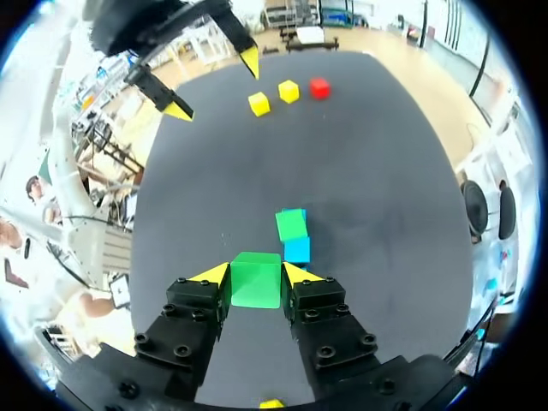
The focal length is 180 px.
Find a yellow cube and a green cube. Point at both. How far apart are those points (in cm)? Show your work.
Yellow cube: pixel (288, 89), depth ≈ 31.0 cm
Green cube: pixel (289, 220), depth ≈ 19.1 cm
Gap across the image ≈ 24.1 cm
Depth gap = 31.0 - 19.1 = 11.9 cm
Total distance = √(gap across the image² + depth gap²) = √(24.1² + 11.9²) = 26.9 cm
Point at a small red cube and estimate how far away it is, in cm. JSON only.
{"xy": [320, 89], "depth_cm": 30.4}
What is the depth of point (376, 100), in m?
0.293
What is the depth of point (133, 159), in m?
1.213
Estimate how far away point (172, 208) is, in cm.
30.5
